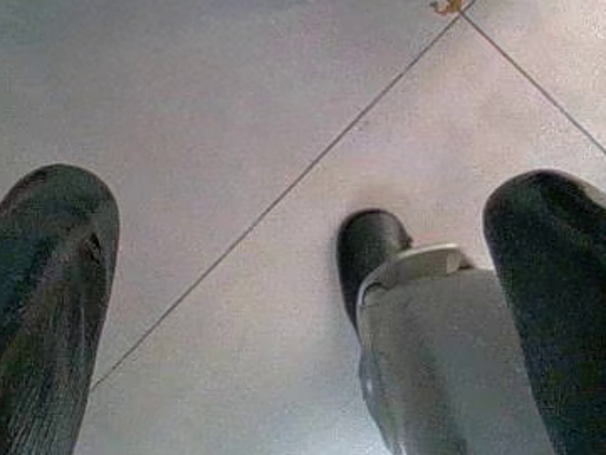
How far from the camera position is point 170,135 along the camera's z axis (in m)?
0.63

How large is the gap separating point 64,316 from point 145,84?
579 millimetres

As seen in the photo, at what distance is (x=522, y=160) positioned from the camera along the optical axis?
0.62 meters

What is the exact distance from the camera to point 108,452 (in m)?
0.68

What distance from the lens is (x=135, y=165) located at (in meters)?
0.64

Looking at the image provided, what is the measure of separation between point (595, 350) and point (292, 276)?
56.7 cm

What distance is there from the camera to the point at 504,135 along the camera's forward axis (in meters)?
0.62

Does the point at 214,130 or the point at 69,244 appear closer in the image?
the point at 69,244

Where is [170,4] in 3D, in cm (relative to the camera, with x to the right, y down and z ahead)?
(-12.3, -20.8, 61.2)

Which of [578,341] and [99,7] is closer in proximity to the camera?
[578,341]

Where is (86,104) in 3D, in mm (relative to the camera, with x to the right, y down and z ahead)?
(-207, -117, 633)

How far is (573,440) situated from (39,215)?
7.0 centimetres

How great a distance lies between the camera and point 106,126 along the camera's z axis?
2.077ft

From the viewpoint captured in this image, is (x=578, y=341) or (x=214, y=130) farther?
(x=214, y=130)

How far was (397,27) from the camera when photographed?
604mm

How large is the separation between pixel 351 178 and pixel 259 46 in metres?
0.15

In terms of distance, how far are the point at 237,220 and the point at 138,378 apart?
0.601 ft

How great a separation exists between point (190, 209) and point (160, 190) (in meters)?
0.03

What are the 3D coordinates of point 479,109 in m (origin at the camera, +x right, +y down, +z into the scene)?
(0.157, -0.106, 0.613)

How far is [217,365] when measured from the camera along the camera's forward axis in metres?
0.66

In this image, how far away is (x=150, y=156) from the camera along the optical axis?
0.63 meters
